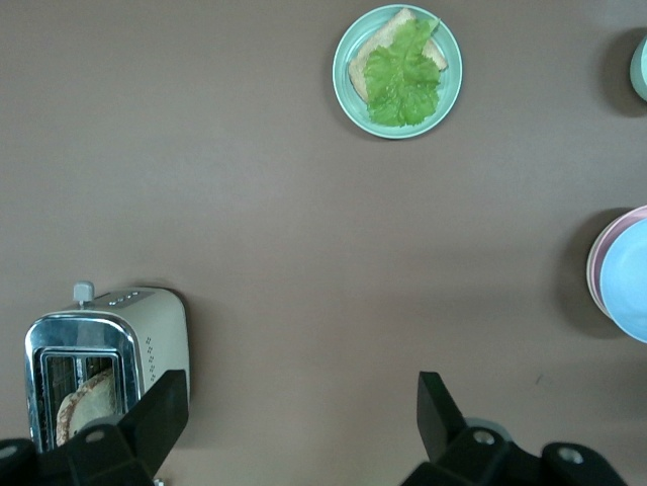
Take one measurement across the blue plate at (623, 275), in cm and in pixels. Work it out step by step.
Physical size ~ 15.2 cm
Edge pixels: (623, 232), (623, 330)
Size in the image = 330 - 232 = 98 px
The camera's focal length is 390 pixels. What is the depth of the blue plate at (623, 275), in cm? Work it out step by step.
Distance = focal length * physical size / size in the image = 390 * 15.2 / 98 = 60.5 cm
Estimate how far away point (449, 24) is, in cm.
61.1
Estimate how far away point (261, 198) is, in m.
0.645
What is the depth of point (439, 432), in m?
0.120
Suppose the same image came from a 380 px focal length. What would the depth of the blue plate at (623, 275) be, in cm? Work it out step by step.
Distance = focal length * physical size / size in the image = 380 * 15.2 / 98 = 58.9 cm
